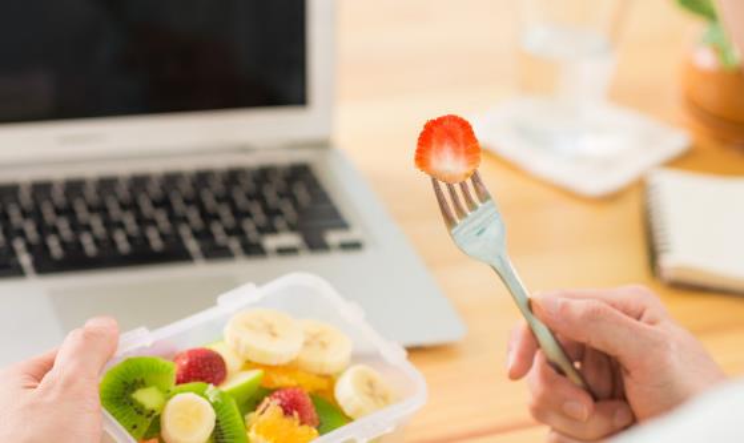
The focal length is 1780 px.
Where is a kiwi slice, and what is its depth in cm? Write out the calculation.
Pixel: (137, 391)
Endpoints: (119, 422), (159, 358)
Span in the image = √((159 − 119)² + (422 − 358)²) = 75 px
Actual span ≈ 3.9 cm
Distance = focal length × actual span ÷ span in the image = 1780 × 3.9 ÷ 75 = 92.6 cm
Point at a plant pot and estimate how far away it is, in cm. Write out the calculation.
Pixel: (715, 95)
Endpoints: (696, 48), (734, 143)
Span in the image = √((734 − 696)² + (143 − 48)²) = 102 px
Actual span ≈ 7.9 cm
Distance = focal length × actual span ÷ span in the image = 1780 × 7.9 ÷ 102 = 137.9 cm
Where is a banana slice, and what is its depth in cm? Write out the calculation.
Pixel: (264, 337)
Endpoints: (225, 330), (301, 342)
Span in the image = √((301 − 225)² + (342 − 330)²) = 77 px
Actual span ≈ 4.2 cm
Distance = focal length × actual span ÷ span in the image = 1780 × 4.2 ÷ 77 = 97.1 cm
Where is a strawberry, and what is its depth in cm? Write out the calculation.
Pixel: (447, 149)
Endpoints: (437, 119), (459, 181)
Span in the image = √((459 − 437)² + (181 − 119)²) = 66 px
Actual span ≈ 3.2 cm
Distance = focal length × actual span ÷ span in the image = 1780 × 3.2 ÷ 66 = 86.3 cm
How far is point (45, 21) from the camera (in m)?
1.170
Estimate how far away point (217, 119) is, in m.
1.234
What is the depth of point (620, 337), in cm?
96.8
